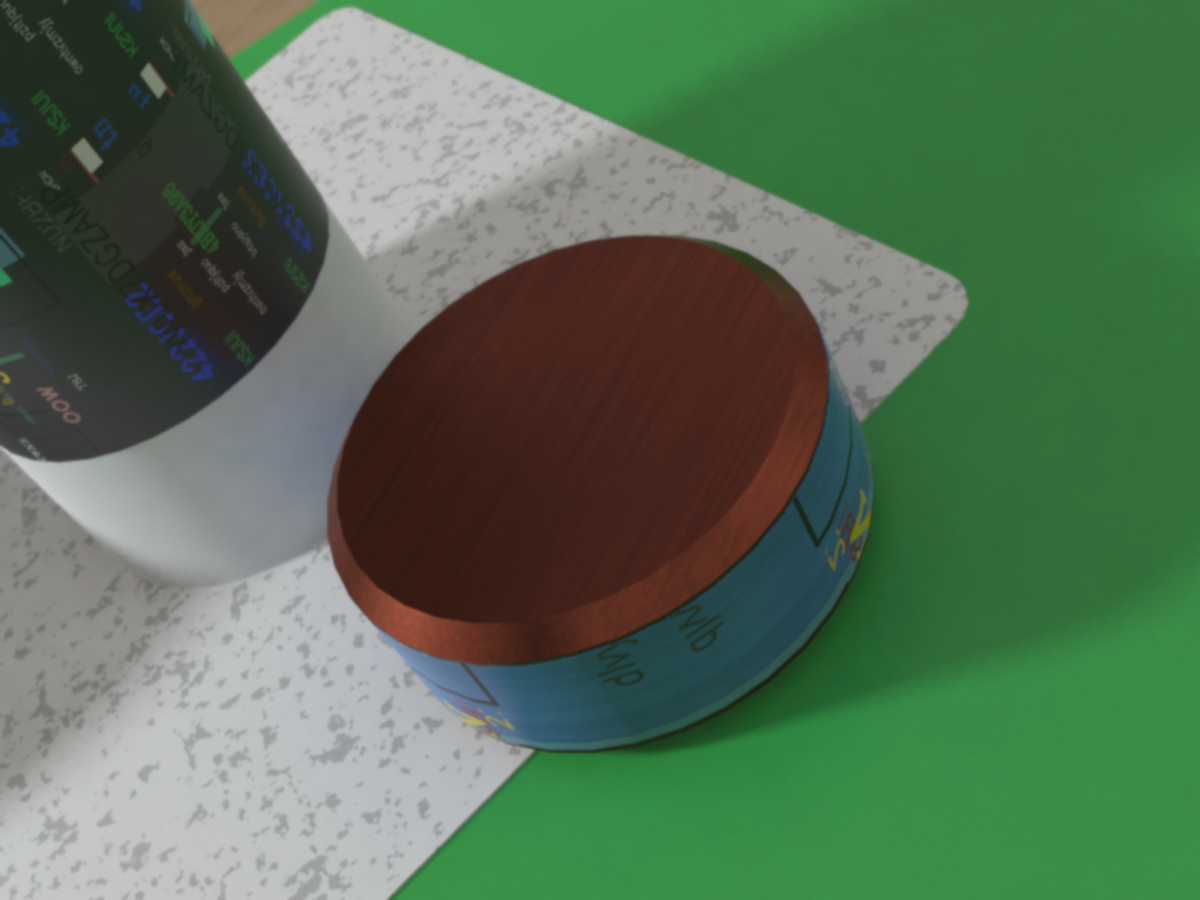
* **point-to-point distance the can at (x=605, y=493)–the spot at pixel (x=810, y=643) (cm):** 4.2
* **distance camera to the can at (x=605, y=493) (cm):** 24.3
* **the spot at pixel (x=217, y=143) observed depth (cm):** 27.2
* **Euclidean the spot at pixel (x=442, y=667)–the spot at pixel (x=845, y=355) (cm):** 9.5
